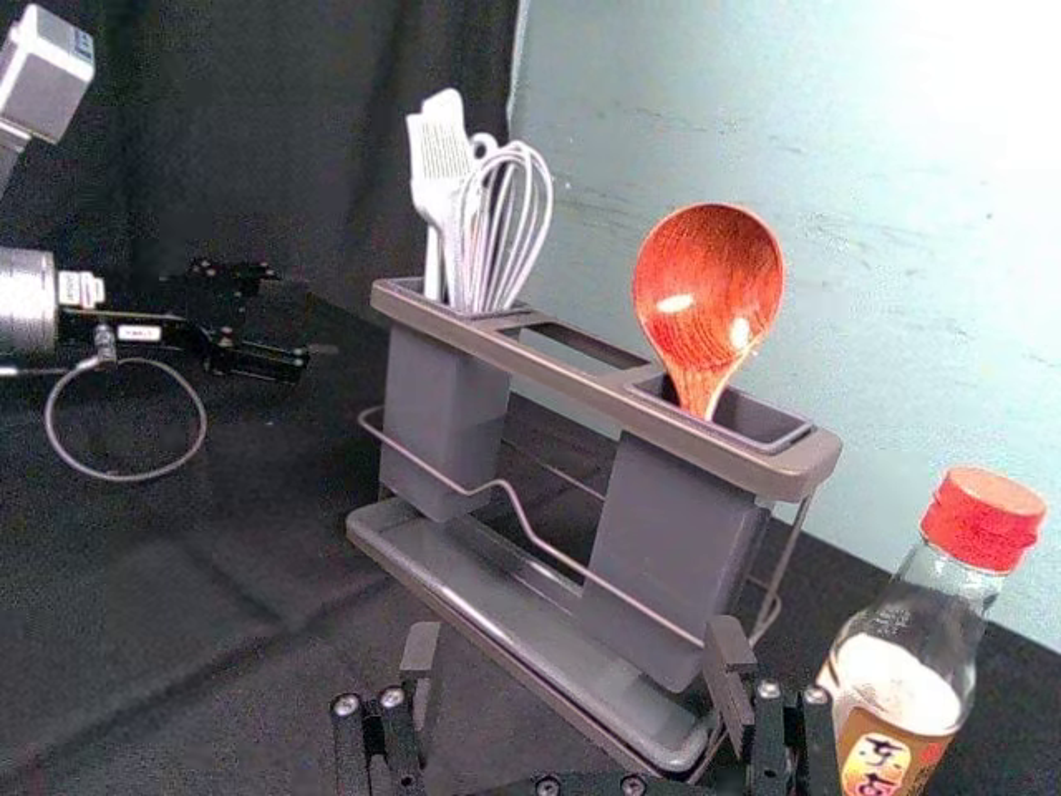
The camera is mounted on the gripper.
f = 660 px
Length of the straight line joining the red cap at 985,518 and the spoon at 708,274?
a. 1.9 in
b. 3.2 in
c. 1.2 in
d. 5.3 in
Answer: d
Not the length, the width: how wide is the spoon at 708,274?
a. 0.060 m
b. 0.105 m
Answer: a
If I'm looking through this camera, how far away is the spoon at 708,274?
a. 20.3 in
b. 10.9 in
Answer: b
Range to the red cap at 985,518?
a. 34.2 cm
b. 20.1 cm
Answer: b
